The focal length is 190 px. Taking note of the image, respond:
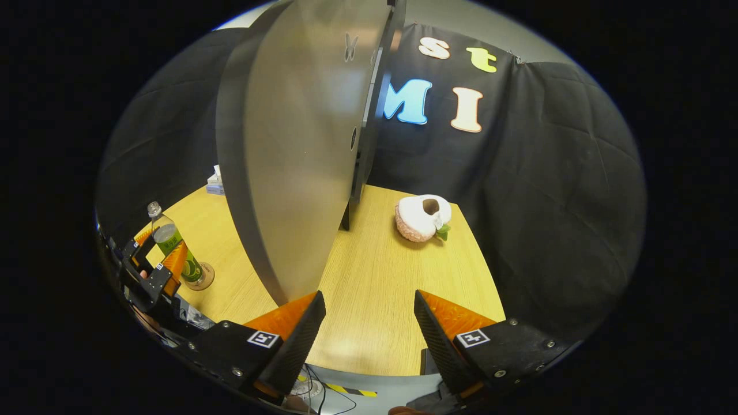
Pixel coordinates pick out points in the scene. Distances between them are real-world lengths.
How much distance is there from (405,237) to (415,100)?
68.3cm

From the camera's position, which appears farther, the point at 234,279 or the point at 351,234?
the point at 351,234

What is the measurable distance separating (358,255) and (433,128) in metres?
0.70

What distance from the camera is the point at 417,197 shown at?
1.749ft

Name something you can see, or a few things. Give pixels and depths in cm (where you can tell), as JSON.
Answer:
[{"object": "bottle", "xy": [169, 244]}, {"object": "table", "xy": [375, 287], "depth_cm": 34.7}, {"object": "door", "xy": [288, 144]}]

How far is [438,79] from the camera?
0.62 meters

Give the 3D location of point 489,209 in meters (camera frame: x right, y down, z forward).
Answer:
(0.588, -0.014, 0.766)

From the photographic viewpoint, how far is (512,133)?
0.62m

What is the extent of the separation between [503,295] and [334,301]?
0.75m

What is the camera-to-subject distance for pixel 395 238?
1.619 ft

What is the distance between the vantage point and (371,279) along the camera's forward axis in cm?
36.5

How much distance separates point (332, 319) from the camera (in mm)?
270

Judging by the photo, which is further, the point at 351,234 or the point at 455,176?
the point at 455,176

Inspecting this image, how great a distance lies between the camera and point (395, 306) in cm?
31.1

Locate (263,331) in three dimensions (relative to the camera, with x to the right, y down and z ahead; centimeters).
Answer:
(-6.4, 8.1, 7.3)

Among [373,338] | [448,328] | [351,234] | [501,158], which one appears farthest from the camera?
[501,158]

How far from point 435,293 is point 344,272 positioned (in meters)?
0.21

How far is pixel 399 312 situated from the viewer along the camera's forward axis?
301 millimetres
